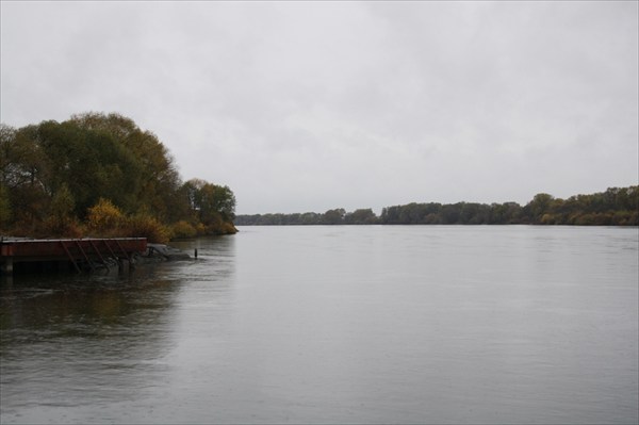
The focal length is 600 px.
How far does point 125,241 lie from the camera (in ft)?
133

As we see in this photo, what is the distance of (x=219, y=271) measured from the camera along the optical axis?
124ft

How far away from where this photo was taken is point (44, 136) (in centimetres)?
5262

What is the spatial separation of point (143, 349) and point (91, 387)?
3.34m

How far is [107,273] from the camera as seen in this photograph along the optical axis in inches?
1405

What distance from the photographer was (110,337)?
51.9 feet

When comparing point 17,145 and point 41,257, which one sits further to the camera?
point 17,145

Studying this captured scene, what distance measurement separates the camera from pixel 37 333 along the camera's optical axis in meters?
16.1

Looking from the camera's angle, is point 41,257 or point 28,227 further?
point 28,227

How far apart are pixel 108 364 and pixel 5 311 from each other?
9.34 m

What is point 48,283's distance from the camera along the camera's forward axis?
29391 millimetres

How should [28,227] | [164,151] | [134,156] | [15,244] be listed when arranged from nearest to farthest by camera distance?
[15,244], [28,227], [134,156], [164,151]

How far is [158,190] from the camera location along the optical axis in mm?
79188

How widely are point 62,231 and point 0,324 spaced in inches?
1149

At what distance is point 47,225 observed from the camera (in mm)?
45219

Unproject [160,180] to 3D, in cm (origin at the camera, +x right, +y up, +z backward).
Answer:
(-2109, 423, -7969)

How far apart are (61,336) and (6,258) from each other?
19.0 m

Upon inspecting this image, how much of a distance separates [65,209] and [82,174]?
24.9 feet

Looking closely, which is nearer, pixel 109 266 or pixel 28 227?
pixel 109 266

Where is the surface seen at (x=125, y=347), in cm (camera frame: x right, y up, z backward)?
(-470, -327, -1455)

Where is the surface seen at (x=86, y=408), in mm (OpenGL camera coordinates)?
(-3862, -3252, -9984)

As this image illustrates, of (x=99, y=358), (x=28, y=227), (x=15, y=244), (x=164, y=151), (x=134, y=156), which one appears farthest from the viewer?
(x=164, y=151)

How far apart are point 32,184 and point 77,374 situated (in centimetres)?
3972
